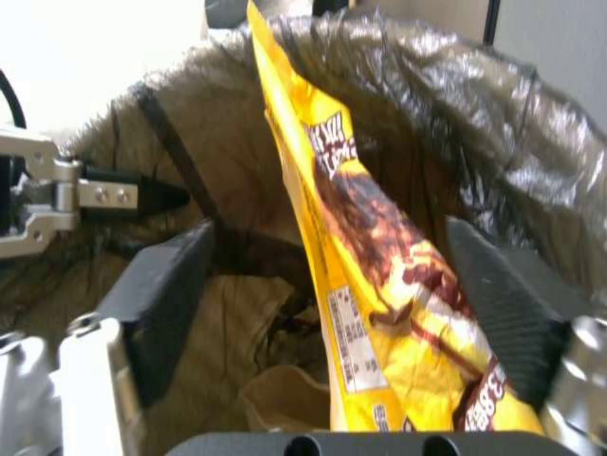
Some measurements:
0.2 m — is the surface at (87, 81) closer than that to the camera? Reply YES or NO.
NO

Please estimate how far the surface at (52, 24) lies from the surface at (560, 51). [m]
0.806 m

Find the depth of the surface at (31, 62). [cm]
39.4 cm

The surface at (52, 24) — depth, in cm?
40.2 cm

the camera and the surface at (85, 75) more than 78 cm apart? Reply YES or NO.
NO

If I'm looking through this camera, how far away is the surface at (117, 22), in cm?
43.6 cm

